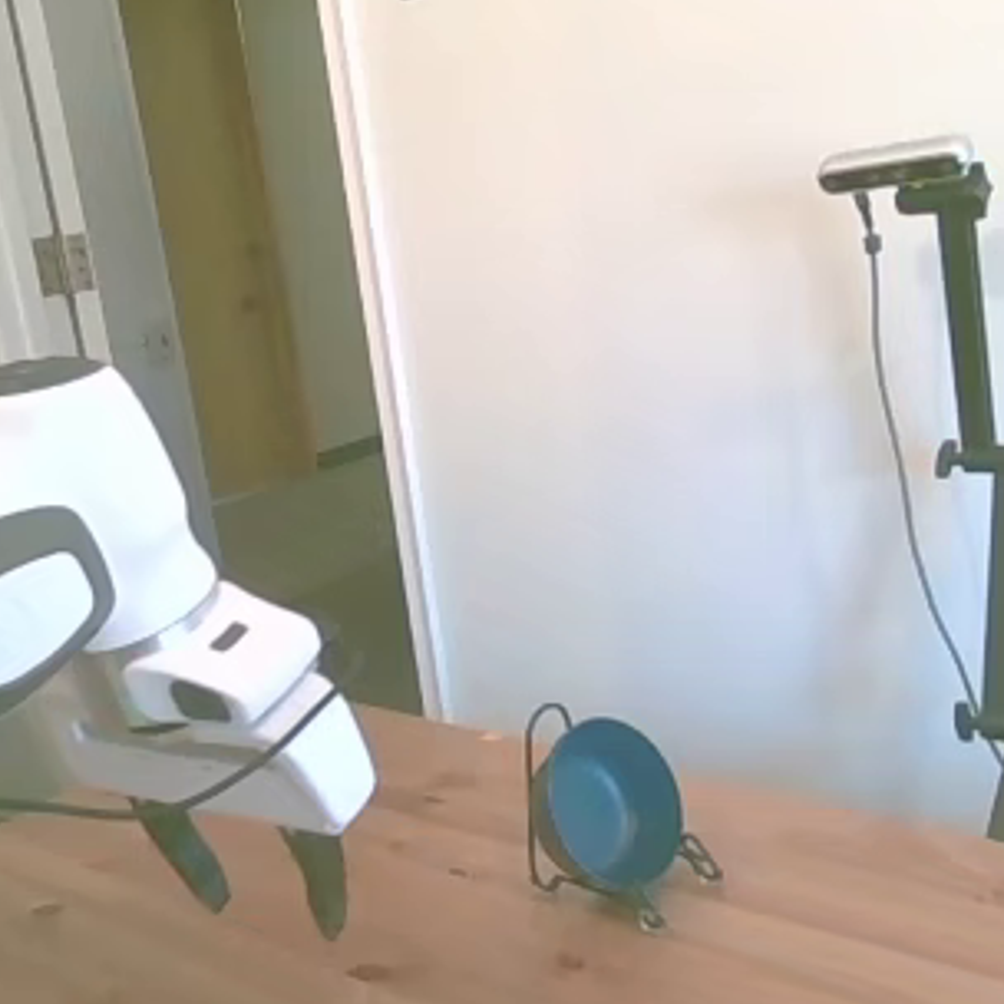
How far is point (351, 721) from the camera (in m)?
0.653
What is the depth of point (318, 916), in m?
0.717
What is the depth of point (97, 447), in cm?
58.4
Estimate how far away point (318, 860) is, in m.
0.698
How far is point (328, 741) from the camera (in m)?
0.638
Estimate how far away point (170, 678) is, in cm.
61.8
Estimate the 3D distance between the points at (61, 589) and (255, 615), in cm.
11.3
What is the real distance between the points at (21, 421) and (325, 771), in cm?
21.7
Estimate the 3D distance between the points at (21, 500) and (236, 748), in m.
0.172
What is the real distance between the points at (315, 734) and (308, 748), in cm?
0.8
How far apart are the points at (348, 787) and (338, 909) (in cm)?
11.6
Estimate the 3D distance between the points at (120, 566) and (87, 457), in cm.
5.4
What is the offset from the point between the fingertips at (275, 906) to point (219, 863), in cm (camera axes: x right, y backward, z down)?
-3.6, -1.7, -2.1
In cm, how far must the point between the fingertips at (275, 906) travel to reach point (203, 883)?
4.5
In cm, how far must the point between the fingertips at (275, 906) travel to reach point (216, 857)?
4.7
